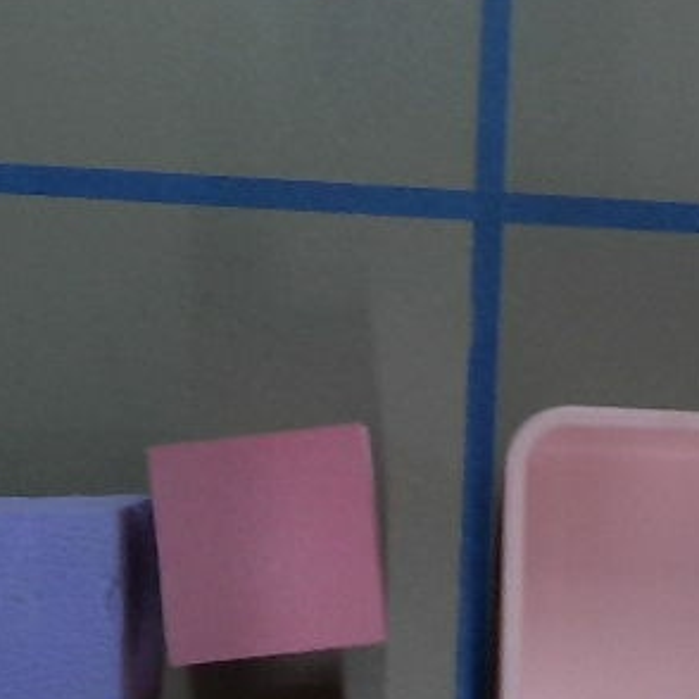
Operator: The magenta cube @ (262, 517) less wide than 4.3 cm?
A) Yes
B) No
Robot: B)
